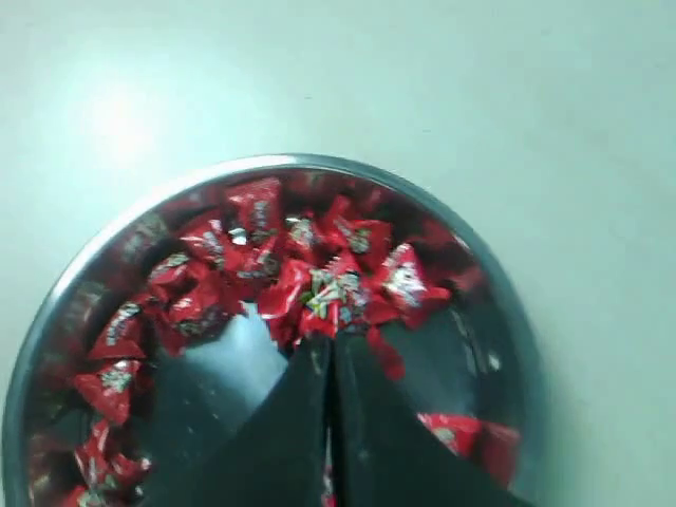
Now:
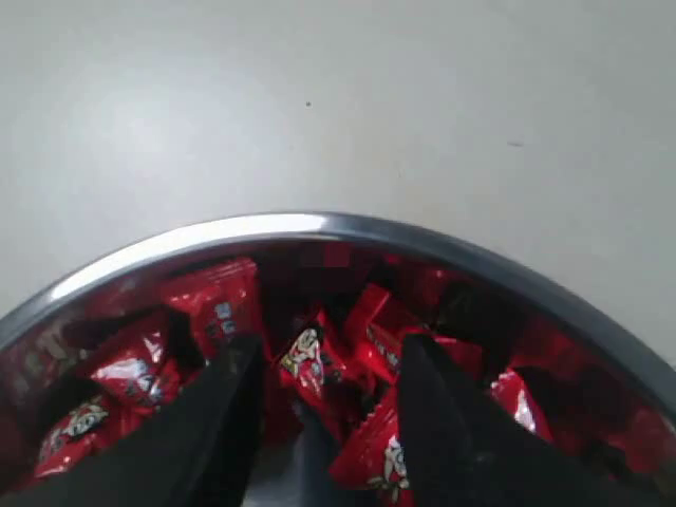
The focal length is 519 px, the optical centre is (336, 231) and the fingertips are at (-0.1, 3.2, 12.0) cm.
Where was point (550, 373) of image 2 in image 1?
[428, 244]
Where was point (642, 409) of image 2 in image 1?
[473, 265]
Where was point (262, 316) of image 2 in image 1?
[280, 209]
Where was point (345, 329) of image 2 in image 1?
[324, 218]
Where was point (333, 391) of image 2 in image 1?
[315, 247]
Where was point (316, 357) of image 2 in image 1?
[307, 231]
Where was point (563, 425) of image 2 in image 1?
[431, 271]
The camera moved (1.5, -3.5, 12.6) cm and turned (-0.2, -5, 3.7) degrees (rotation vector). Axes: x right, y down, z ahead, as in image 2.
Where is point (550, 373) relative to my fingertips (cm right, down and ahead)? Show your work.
Same point in image 1: (428, 244)
Lens distortion: small
With the camera's turn undone = (428, 244) rotated by (0.2, 5, -3.7) degrees = (476, 235)
Parallax in y = 235 - 373 = -138 px
Pixels from centre = 235 - 231 = 4 px
Depth = (focal length · move down - pixels from centre · move ahead) / parallax = (519 · (-3.5) - 4 · 12.6) / (-138) = (-1816.5 - 50.4) / (-138) = -1866.9 / (-138) = 13.5 cm
Right of the camera = (x - centre x) · depth / focal length = (550 - 336) · 13.5 / 519 = 5.6 cm
Down from the camera = (y - centre y) · depth / focal length = (373 - 231) · 13.5 / 519 = 3.7 cm
Offset = (right, down, depth) - fingertips = (5.6, 3.7, 13.5) - (-0.1, 3.2, 12.0) = (5.7, 0.5, 1.5) cm
Would closing now pinch that exact spot? no
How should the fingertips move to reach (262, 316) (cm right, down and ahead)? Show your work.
Same point in image 1: (280, 209)
Lens distortion: small
With the camera's turn undone = (280, 209) rotated by (0.2, 5, -3.7) degrees = (324, 209)
Parallax in y = 209 - 316 = -107 px
Pixels from centre = 209 - 231 = -22 px
Depth = (focal length · move down - pixels from centre · move ahead) / parallax = (519 · (-3.5) - (-22) · 12.6) / (-107) = (-1816.5 - (-277.2)) / (-107) = -1539.3 / (-107) = 14.4 cm
Right of the camera = (x - centre x) · depth / focal length = (262 - 336) · 14.4 / 519 = -2.1 cm
Down from the camera = (y - centre y) · depth / focal length = (316 - 231) · 14.4 / 519 = 2.4 cm
Offset = (right, down, depth) - fingertips = (-2.1, 2.4, 14.4) - (-0.1, 3.2, 12.0) = (-2.0, -0.8, 2.4) cm
Would closing now pinch that exact spot? no
